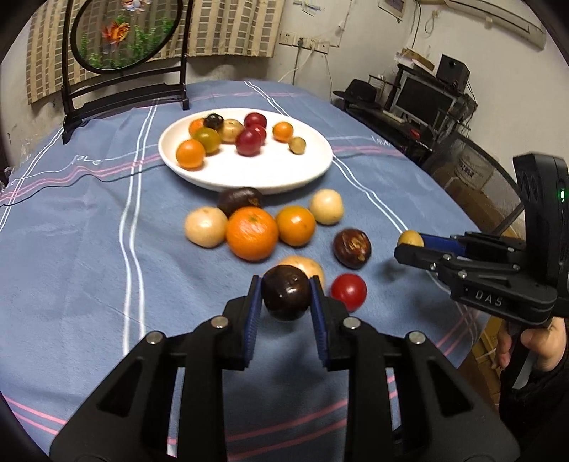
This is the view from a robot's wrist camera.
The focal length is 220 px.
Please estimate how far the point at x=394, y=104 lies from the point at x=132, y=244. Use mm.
Around 1744 mm.
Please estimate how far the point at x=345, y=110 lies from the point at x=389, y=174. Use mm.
Around 1088 mm.
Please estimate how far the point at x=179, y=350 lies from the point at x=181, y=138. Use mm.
Around 324 mm.
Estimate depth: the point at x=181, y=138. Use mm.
Around 299 mm.
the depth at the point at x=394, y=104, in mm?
Around 1292 mm.
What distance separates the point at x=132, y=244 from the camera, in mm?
Around 170 mm.
